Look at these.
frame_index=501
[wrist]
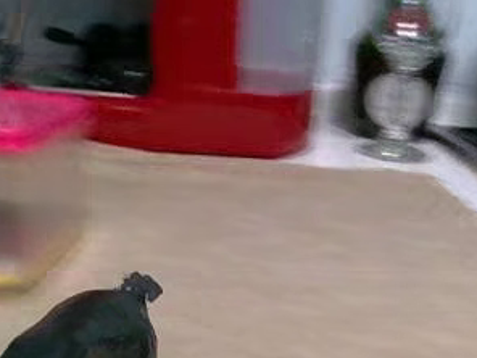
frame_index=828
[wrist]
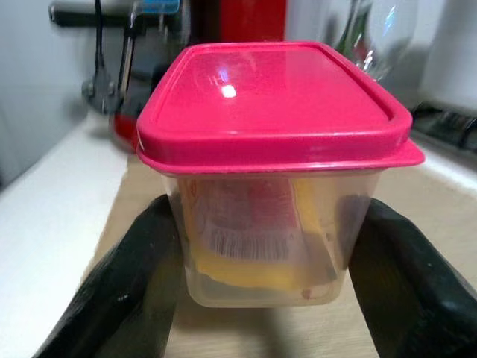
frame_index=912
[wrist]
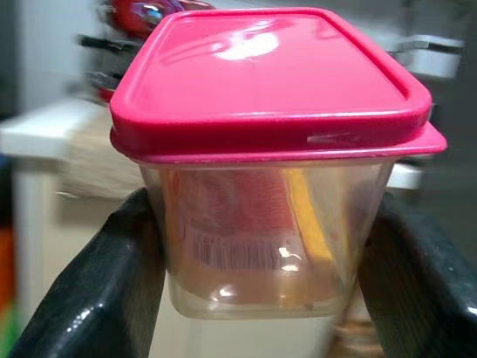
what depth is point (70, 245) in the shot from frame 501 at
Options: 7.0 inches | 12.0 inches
12.0 inches
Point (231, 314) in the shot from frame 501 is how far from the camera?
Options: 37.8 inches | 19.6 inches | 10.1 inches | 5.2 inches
10.1 inches
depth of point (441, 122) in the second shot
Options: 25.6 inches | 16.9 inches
16.9 inches
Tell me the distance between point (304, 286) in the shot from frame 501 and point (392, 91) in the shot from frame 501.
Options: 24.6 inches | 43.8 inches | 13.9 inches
13.9 inches
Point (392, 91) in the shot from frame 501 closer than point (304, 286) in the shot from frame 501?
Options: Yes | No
No
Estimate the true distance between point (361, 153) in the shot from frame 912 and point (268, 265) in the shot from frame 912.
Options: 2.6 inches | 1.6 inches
1.6 inches
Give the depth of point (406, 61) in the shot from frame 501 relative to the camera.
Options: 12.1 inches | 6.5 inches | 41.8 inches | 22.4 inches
22.4 inches
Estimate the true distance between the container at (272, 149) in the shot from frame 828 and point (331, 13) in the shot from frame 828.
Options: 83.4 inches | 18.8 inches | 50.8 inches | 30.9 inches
18.8 inches
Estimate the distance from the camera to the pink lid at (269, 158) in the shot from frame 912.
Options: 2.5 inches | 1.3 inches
2.5 inches
